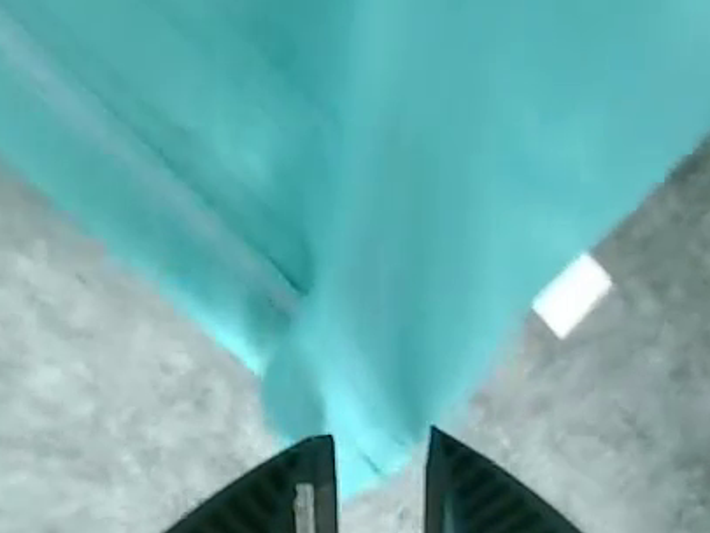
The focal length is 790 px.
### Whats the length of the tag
16mm

